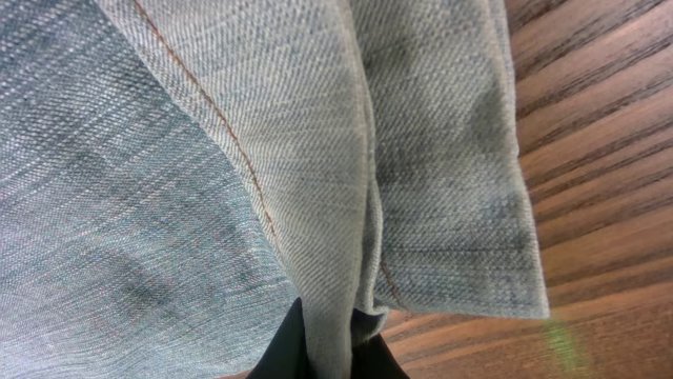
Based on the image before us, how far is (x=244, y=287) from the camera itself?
0.094m

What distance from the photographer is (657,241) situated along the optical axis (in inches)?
3.26

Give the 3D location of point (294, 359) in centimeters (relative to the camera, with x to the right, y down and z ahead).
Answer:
(-0.7, 3.1, 6.2)

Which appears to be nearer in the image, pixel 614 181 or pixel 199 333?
pixel 614 181

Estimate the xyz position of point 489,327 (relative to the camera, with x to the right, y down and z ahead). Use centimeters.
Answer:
(5.1, 4.6, 11.1)

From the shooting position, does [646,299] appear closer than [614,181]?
No

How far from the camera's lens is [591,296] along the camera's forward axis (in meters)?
0.097

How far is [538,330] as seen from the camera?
0.110 m

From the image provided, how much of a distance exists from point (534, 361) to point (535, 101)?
10.4 cm

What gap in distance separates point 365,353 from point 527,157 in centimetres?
5.1

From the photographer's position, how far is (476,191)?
6.7 centimetres

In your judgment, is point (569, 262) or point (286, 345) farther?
point (569, 262)

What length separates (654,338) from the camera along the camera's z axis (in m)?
0.108

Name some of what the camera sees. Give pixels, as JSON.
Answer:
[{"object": "hem fabric", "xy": [422, 158]}]

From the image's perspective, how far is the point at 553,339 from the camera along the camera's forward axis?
0.112 metres

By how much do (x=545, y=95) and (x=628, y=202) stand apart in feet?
0.121

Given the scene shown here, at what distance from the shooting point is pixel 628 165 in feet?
0.232

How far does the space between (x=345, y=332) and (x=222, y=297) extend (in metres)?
0.043
